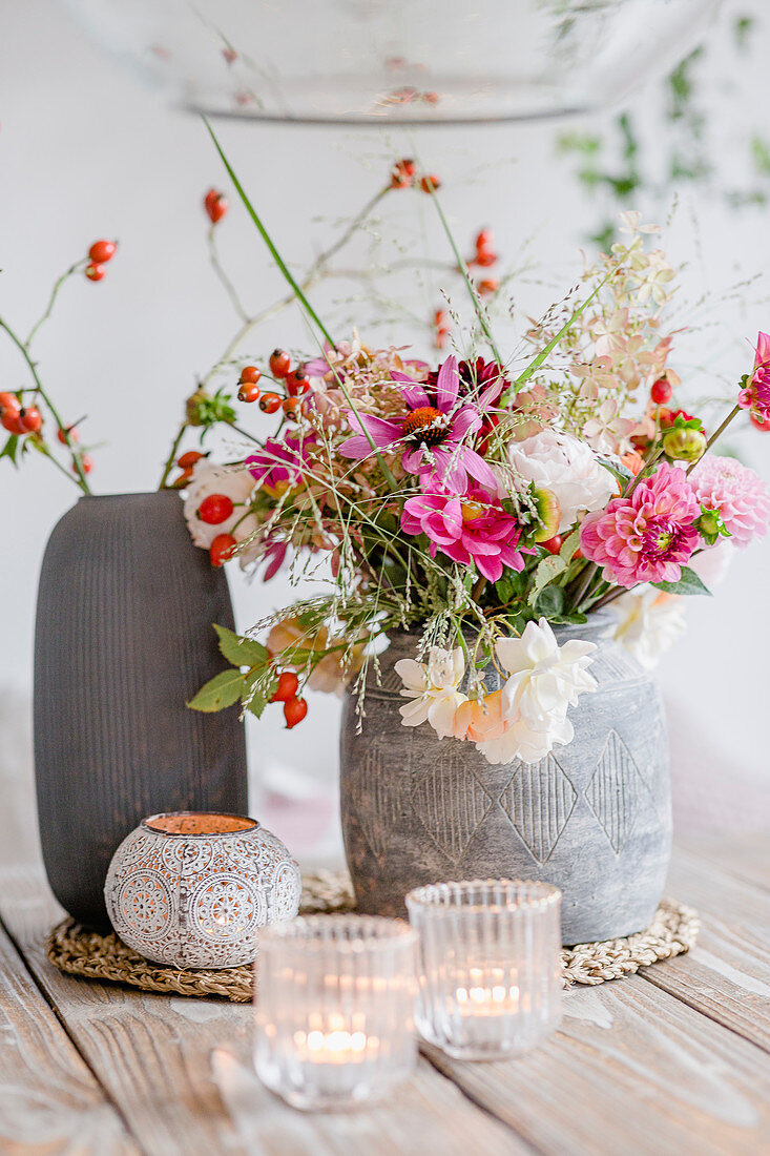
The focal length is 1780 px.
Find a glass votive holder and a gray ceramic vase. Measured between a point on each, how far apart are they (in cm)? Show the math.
Glass votive holder: at (335, 1008), depth ≈ 76.9 cm
Gray ceramic vase: at (125, 685), depth ≈ 101.4 cm
Gap across the image ≈ 17.8 cm
Depth gap = 101.4 - 76.9 = 24.5 cm
Total distance = √(gap across the image² + depth gap²) = √(17.8² + 24.5²) = 30.3 cm
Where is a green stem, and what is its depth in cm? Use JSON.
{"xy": [267, 240], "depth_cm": 83.9}
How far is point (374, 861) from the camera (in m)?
0.977
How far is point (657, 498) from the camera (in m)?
0.905
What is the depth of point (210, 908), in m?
0.925
